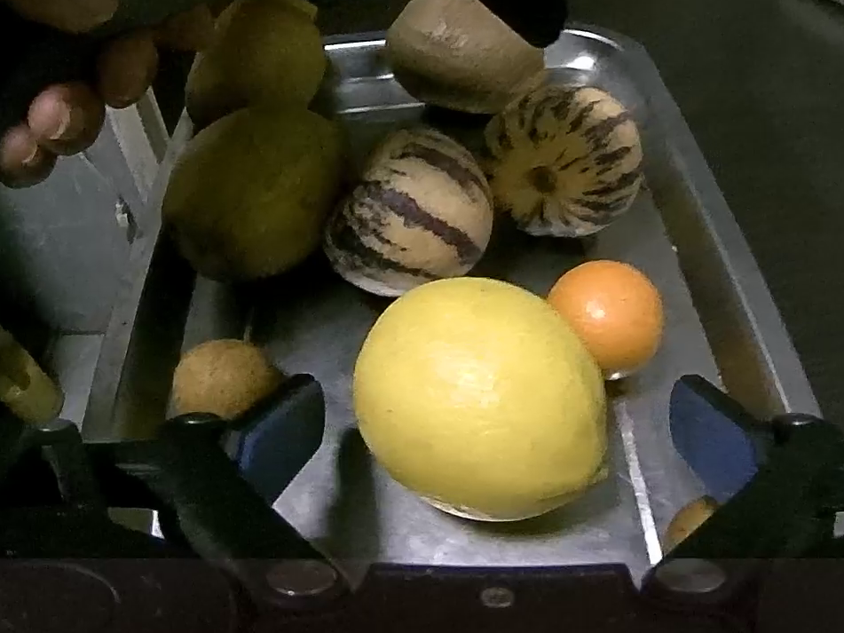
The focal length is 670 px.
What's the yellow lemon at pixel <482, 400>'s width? Around 5.7 cm across.
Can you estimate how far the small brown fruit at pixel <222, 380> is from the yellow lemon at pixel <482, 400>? Around 7.5 cm.
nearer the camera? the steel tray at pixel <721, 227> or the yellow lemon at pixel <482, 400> The yellow lemon, I think.
